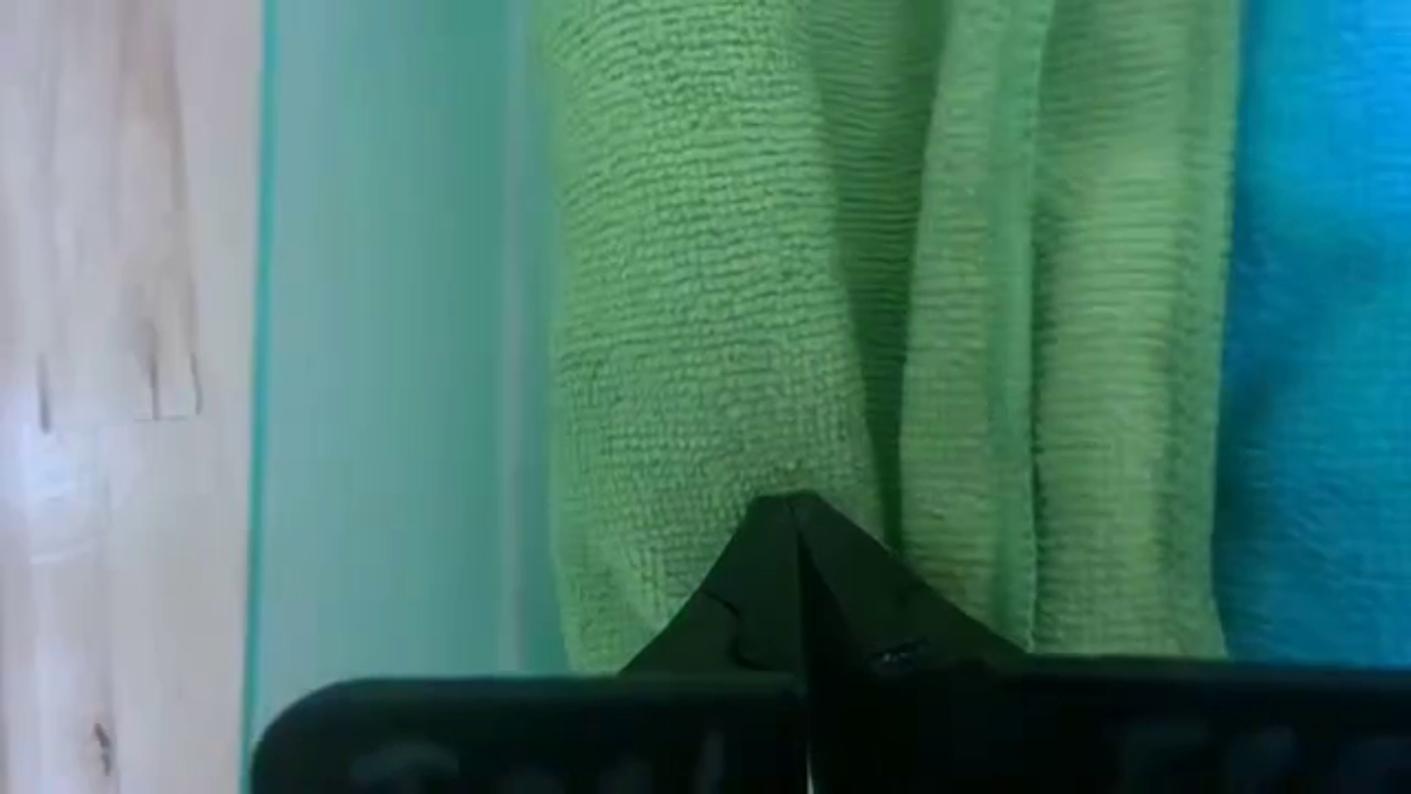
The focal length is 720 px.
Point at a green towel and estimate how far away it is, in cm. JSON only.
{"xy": [894, 201], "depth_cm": 12.7}
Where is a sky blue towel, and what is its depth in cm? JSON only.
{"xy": [1315, 411], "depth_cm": 11.5}
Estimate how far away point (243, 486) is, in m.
0.156
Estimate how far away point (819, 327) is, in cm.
10.8
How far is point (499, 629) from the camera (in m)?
0.150
